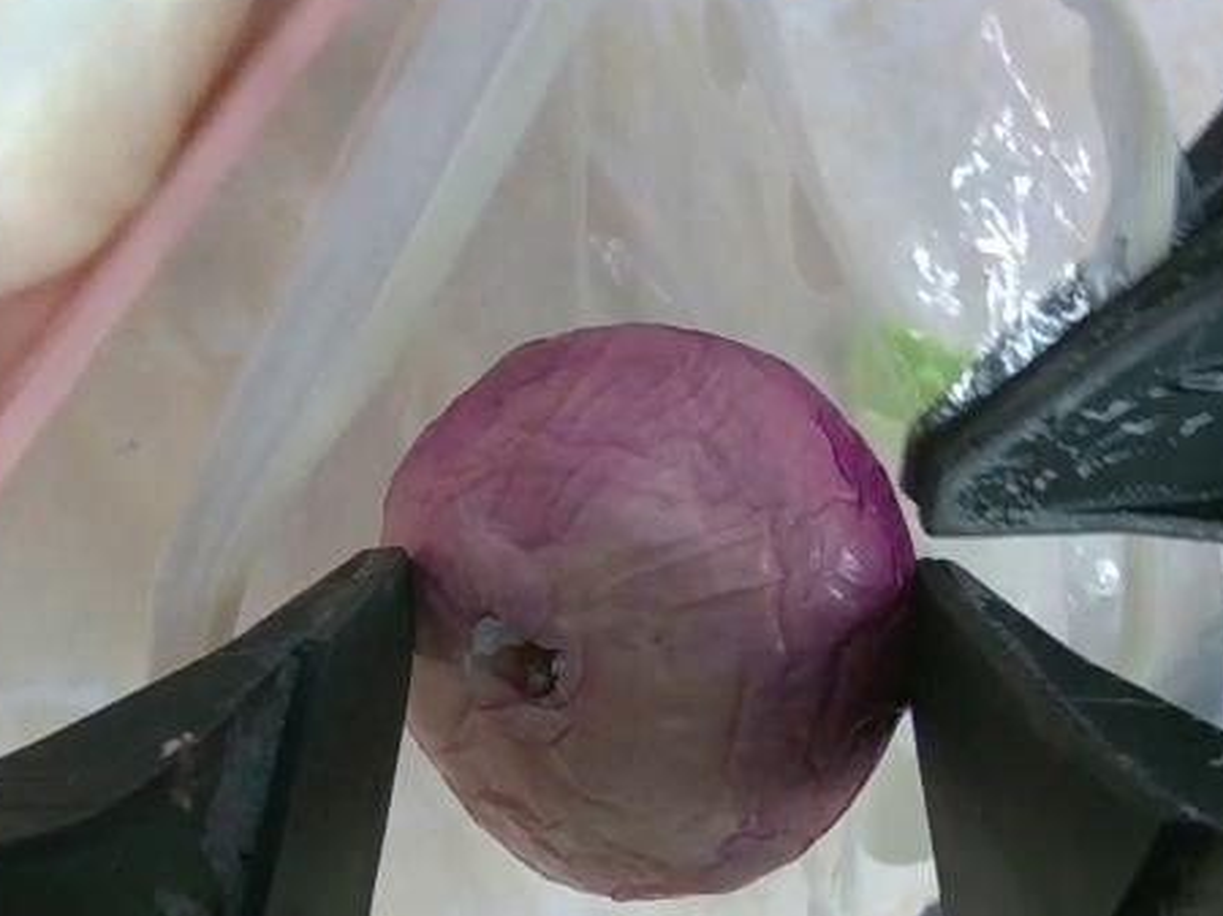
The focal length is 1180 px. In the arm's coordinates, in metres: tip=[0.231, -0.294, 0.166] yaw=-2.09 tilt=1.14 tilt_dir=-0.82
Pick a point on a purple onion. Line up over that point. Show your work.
Purple onion: at (645, 520)
Where the gripper would land: (652, 590)
Error right in the image: about -0.013 m
Error up in the image: about 0.006 m
Image right, in the arm's axes = (cos(yaw), sin(yaw)) = (cos(-2.09), sin(-2.09)) = (-0.496, -0.868)
Image up, in the arm's axes = (-sin(yaw), cos(yaw)) = (0.868, -0.496)
Move = error right * image right + error up * image up = -0.013 * (-0.496, -0.868) + 0.006 * (0.868, -0.496) = (0.012, 0.008) m
Goal = tip + move = (0.231, -0.294) + (0.012, 0.008) = (0.243, -0.286) m
Distance to move = sqrt(0.012^2 + 0.008^2) = 0.014 m
Lined up to begin with (within 0.02 m)? 0.014 < 0.02, so yes
